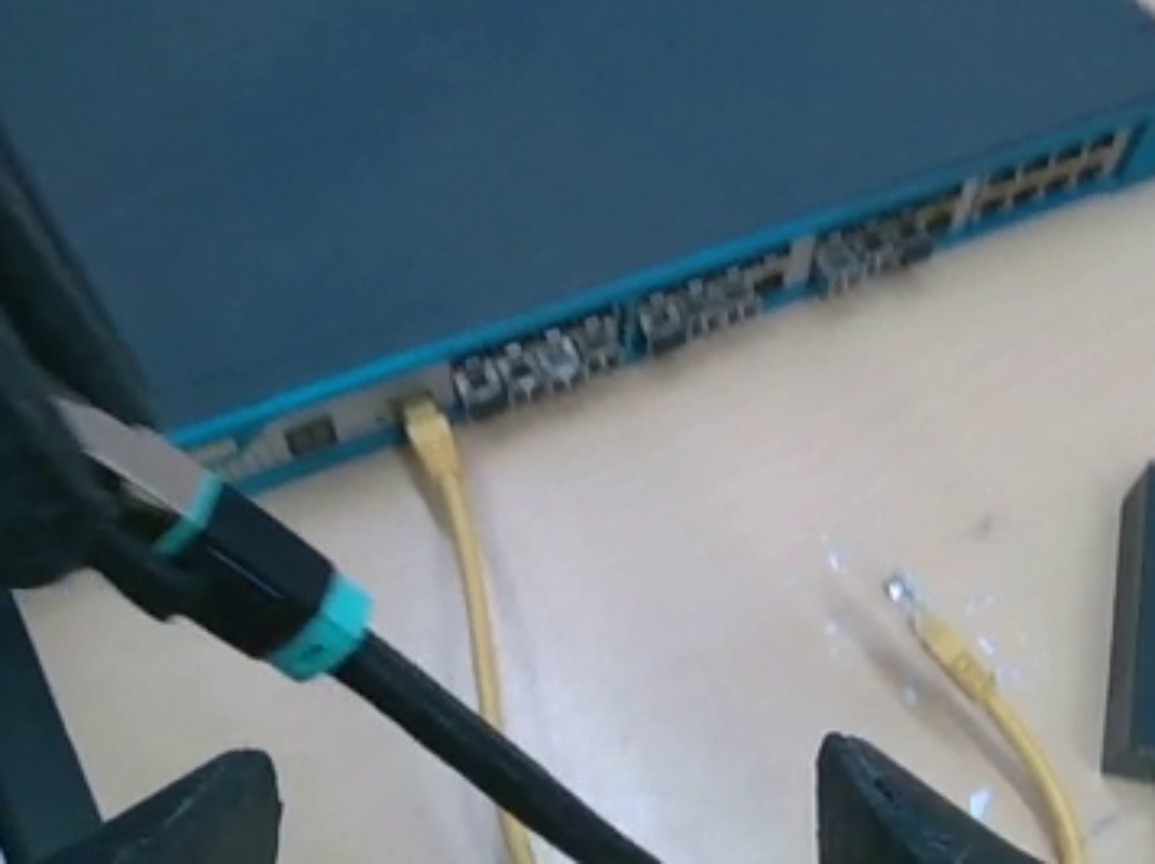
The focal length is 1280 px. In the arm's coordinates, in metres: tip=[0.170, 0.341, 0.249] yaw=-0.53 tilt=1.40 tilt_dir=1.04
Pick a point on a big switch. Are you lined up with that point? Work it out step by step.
Big switch: at (522, 114)
Spot straight below the gripper: (545, 789)
Offset right in the picture ≈ -0.015 m
Offset up in the picture ≈ 0.311 m
Picture right, in the arm's axes = (cos(yaw), sin(yaw)) = (cos(-0.53), sin(-0.53)) = (0.863, -0.506)
Picture up, in the arm's axes = (-sin(yaw), cos(yaw)) = (0.506, 0.863)
Move = offset right × picture right + offset up × picture up = -0.015 × (0.863, -0.506) + 0.311 × (0.506, 0.863) = (0.144, 0.276) m
New position = tip + move = (0.170, 0.341) + (0.144, 0.276) = (0.314, 0.617) m
Length of the move = √(0.144² + 0.276²) = 0.311 m
Lined up (within 0.02 m)? 0.311 ≥ 0.02, so no
